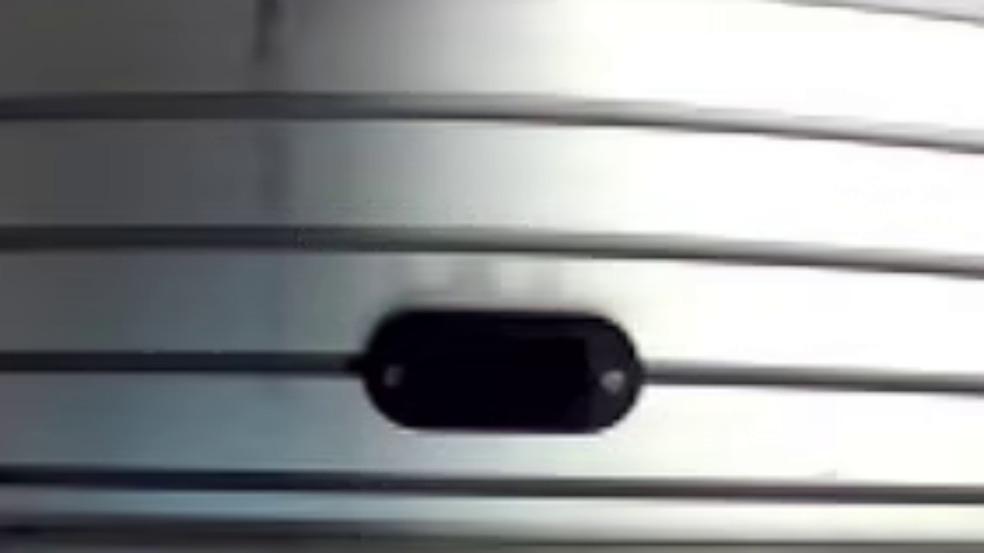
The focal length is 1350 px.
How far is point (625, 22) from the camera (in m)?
0.45
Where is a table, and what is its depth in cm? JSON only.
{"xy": [849, 155], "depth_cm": 47.8}
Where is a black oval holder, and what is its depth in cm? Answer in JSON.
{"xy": [502, 369], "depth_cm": 49.7}
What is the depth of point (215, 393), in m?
0.51
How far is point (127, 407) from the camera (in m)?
0.51
